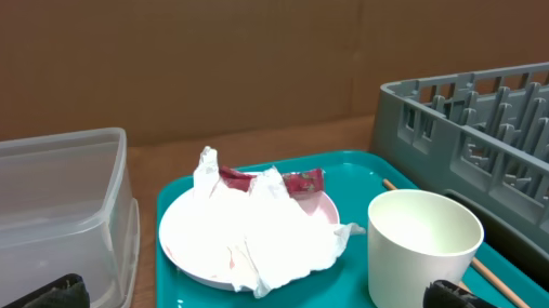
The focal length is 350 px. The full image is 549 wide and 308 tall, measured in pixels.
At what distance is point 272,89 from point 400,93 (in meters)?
0.212

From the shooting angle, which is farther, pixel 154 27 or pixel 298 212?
pixel 154 27

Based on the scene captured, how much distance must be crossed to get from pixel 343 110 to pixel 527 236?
0.401m

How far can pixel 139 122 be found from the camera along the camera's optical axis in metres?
0.589

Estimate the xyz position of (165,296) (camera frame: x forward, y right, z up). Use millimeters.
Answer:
(294, -95, -124)

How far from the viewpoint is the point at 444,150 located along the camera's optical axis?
1.305 feet

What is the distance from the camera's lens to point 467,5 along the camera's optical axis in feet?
2.118

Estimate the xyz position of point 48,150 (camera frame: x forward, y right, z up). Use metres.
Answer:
(0.370, -0.247, 0.004)

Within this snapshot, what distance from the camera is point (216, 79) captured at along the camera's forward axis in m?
0.588

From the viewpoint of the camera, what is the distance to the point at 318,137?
2.000 feet

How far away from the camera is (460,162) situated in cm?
38.2

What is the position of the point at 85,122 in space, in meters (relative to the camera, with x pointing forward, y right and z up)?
(0.569, -0.315, 0.052)

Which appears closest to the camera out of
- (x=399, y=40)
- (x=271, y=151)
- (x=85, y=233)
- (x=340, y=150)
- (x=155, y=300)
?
(x=85, y=233)

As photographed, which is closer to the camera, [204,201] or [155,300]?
[155,300]

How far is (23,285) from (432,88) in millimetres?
546

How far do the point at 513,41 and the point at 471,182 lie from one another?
0.487m

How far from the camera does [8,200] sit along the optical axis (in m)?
0.386

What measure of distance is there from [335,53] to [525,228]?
404 mm

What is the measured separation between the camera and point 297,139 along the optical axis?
603 millimetres

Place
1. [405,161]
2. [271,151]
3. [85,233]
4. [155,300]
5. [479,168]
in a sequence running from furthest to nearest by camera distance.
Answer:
[271,151]
[405,161]
[479,168]
[155,300]
[85,233]

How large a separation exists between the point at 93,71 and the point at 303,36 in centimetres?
34.0

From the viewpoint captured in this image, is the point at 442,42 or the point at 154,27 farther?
the point at 442,42

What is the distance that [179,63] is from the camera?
563 mm
